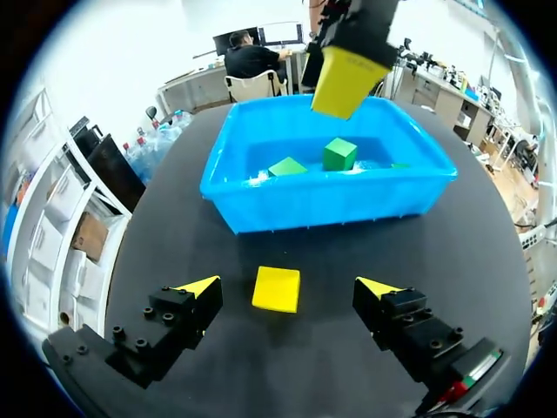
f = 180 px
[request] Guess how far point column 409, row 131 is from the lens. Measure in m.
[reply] 0.169
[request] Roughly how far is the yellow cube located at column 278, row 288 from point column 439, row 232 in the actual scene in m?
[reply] 0.193
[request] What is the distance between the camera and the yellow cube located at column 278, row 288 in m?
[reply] 0.122
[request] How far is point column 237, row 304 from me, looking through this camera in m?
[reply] 0.142
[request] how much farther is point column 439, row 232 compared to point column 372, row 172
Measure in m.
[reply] 0.044
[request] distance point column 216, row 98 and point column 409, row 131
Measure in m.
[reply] 2.691
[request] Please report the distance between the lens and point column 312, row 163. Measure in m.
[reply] 0.230
